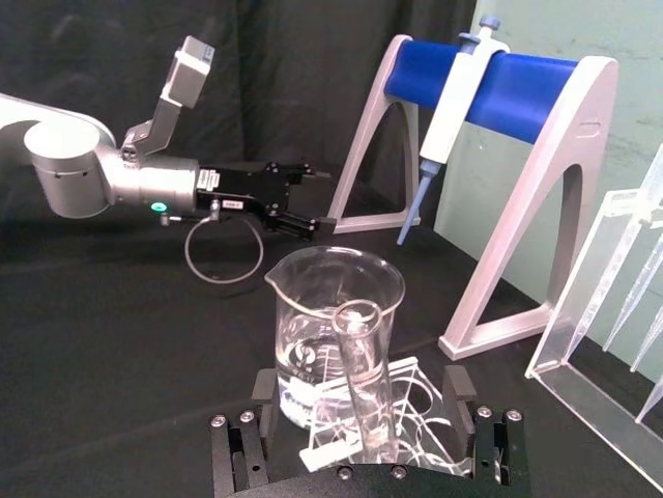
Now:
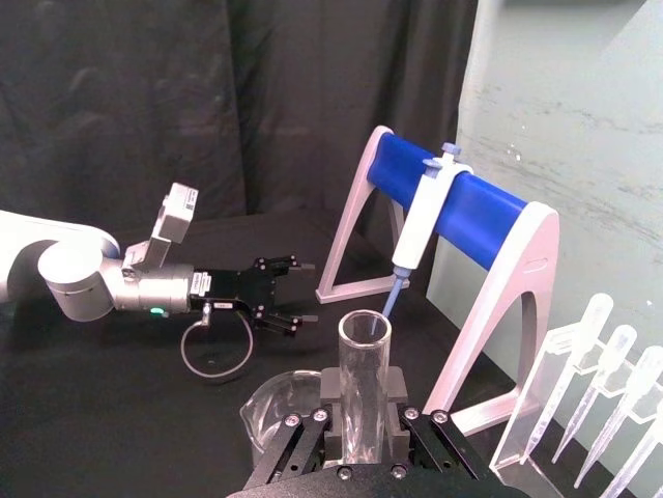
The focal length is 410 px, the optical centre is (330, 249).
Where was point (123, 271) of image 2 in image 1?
[123, 152]
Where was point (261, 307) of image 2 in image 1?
[275, 205]
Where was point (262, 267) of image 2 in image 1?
[275, 170]
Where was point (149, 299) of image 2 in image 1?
[151, 191]
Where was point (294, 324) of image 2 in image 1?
[312, 224]
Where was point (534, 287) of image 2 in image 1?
[582, 160]
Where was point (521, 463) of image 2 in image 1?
[560, 369]
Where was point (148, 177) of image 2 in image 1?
[141, 112]
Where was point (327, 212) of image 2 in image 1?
[328, 164]
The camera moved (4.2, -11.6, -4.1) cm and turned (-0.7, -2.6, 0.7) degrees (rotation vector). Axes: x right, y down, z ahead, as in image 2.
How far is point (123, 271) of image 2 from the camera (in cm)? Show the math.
In image 1: (123, 152)
Lens distortion: small
Corrected for the turn = (123, 152) rotated by (0.7, 2.6, -0.7) degrees = (144, 151)
Parallax in y = 151 - 271 = -120 px
Pixels from centre = 151 - 249 = -98 px
Depth = (focal length × move down - pixels from centre × move ahead) / parallax = (410 × (-11.6) - (-98) × (-4.1)) / (-120) = (-4756 - 401.8) / (-120) = -5157.8 / (-120) = 43.0 cm
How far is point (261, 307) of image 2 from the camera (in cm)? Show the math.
In image 1: (275, 205)
Lens distortion: small
Corrected for the turn = (275, 205) rotated by (0.7, 2.6, -0.7) degrees = (293, 201)
Parallax in y = 201 - 307 = -106 px
Pixels from centre = 201 - 249 = -48 px
Depth = (focal length × move down - pixels from centre × move ahead) / parallax = (410 × (-11.6) - (-48) × (-4.1)) / (-106) = (-4756 - 196.8) / (-106) = -4952.8 / (-106) = 46.7 cm
